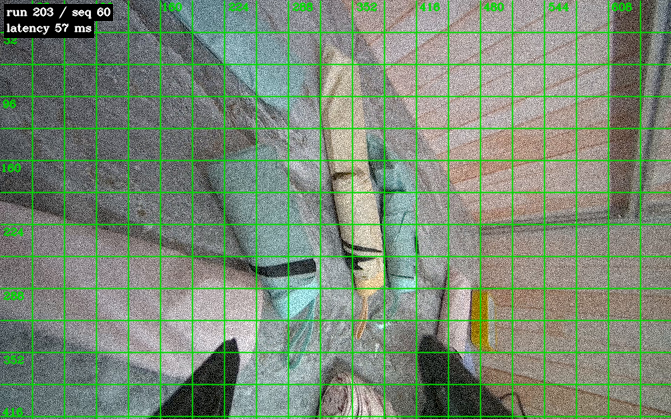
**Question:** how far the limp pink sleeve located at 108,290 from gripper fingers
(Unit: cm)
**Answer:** About 13.2 centimeters.

